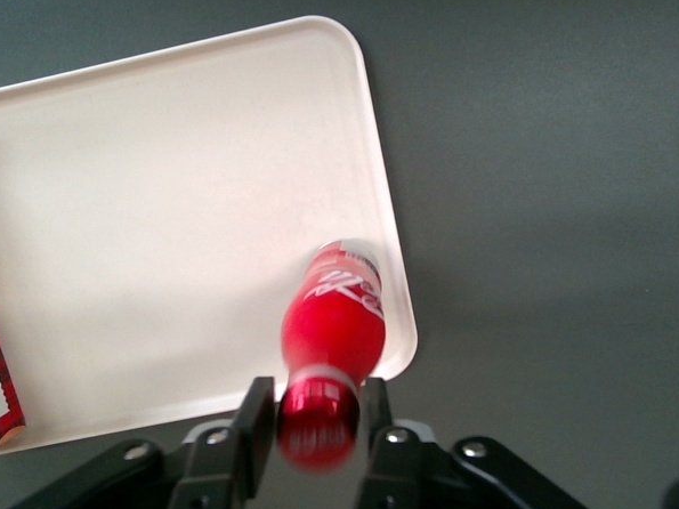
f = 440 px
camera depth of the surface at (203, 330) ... 33.8 cm.
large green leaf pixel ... Not visible.
